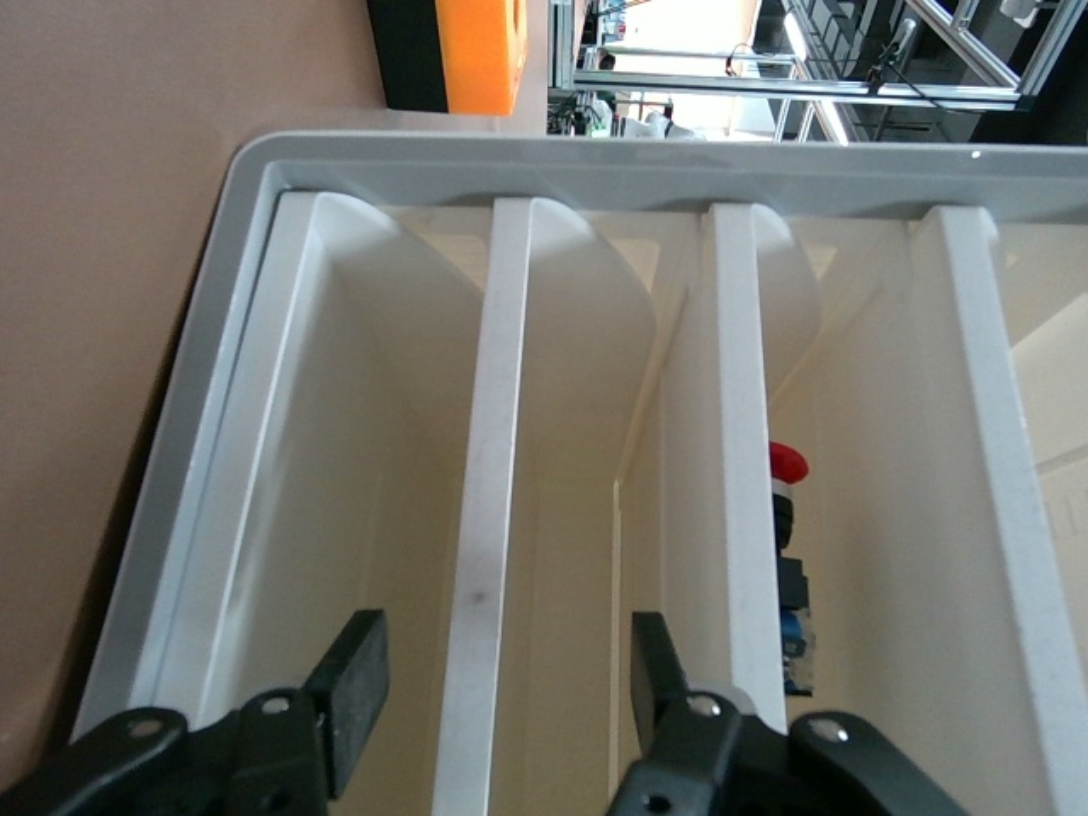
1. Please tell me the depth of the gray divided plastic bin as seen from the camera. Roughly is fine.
approx. 176mm
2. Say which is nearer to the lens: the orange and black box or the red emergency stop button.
the red emergency stop button
